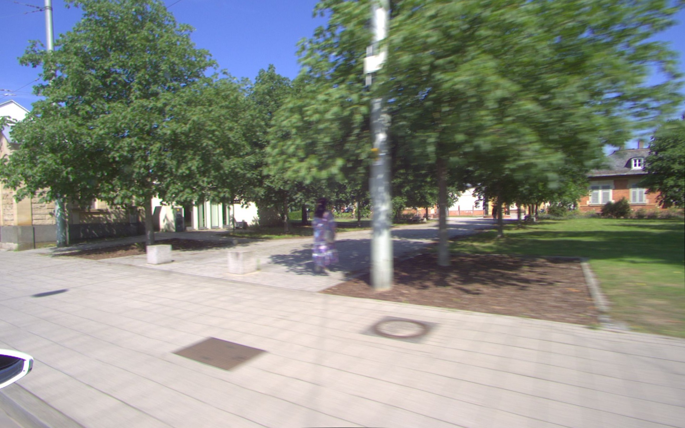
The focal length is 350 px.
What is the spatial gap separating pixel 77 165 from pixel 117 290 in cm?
1047

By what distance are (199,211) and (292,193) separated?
25.5 ft

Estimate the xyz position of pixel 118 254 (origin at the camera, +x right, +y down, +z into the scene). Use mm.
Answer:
(-8114, 1169, 12671)

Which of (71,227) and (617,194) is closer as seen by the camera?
(71,227)

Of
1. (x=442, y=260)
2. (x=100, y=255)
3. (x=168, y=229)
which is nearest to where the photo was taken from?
(x=442, y=260)

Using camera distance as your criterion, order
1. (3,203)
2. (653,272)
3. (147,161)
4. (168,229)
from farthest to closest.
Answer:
(168,229), (3,203), (147,161), (653,272)

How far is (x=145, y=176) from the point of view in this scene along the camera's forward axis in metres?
14.4

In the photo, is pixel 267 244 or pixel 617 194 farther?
pixel 617 194

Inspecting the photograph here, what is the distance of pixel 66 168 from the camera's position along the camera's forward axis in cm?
1292

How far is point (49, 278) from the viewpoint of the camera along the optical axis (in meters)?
8.32

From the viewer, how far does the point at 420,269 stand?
25.2 ft

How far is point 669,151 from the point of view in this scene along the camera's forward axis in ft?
99.8

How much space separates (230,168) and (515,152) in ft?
31.2

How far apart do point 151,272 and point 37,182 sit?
673cm

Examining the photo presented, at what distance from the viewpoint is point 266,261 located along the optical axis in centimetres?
1000

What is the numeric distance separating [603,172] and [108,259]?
47.7m

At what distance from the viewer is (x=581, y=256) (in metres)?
8.90

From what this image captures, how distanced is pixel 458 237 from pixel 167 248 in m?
13.4

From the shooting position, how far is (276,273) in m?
8.14

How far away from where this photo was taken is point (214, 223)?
1002 inches

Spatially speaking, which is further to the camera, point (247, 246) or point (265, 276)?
point (247, 246)

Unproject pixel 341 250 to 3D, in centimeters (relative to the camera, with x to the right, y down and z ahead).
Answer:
(-5, 102, 1218)

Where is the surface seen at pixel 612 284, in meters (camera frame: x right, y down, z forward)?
(4.39, 1.00, 5.70)
